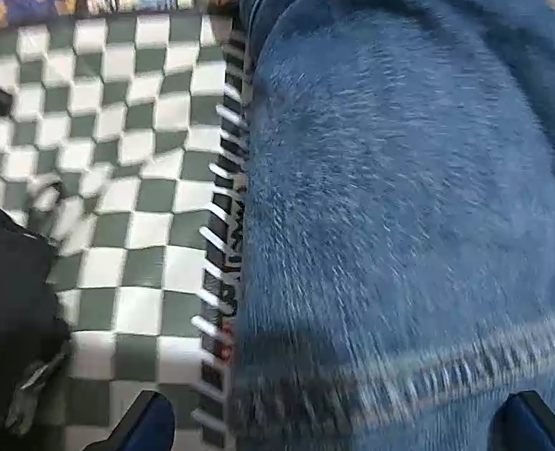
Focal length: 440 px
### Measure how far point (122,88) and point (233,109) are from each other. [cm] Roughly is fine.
5

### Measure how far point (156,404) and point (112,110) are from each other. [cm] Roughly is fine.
12

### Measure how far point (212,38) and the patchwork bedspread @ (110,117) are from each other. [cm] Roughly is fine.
5

